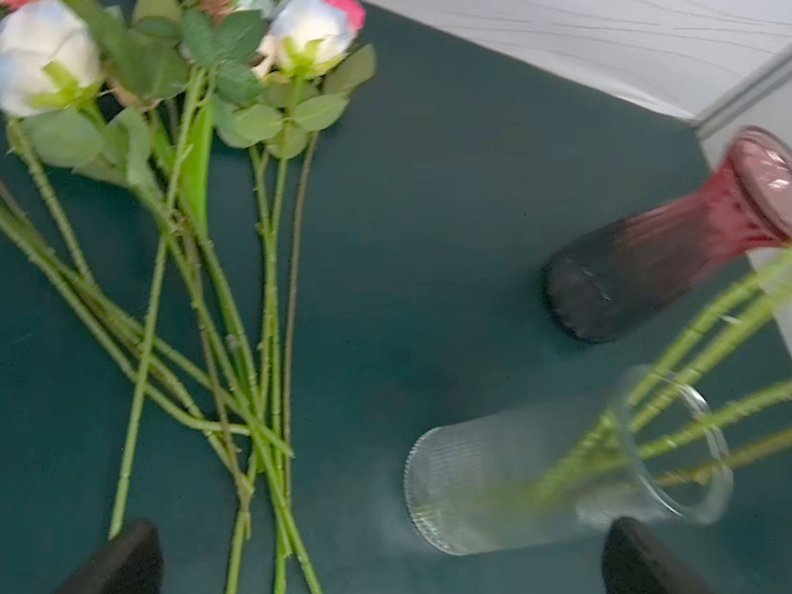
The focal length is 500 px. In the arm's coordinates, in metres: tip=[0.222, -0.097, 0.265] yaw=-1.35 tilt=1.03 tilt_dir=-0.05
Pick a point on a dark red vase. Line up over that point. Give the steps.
Dark red vase: pixel (630, 266)
Spot straight below the gripper: (205, 562)
Gap right in the picture ≈ 0.312 m
Gap up in the picture ≈ 0.213 m
Picture right, in the arm's axes = (cos(yaw), sin(yaw)) = (cos(-1.35), sin(-1.35)) = (0.219, -0.976)
Picture up, in the arm's axes = (-sin(yaw), cos(yaw)) = (0.976, 0.219)
Move = gap right × picture right + gap up × picture up = 0.312 × (0.219, -0.976) + 0.213 × (0.976, 0.219) = (0.276, -0.258) m
Goal = tip + move = (0.222, -0.097) + (0.276, -0.258) = (0.498, -0.355) m
Length of the move = √(0.276² + (-0.258)²) = 0.378 m
Lined up already (within 0.02 m)? 0.378 ≥ 0.02, so no
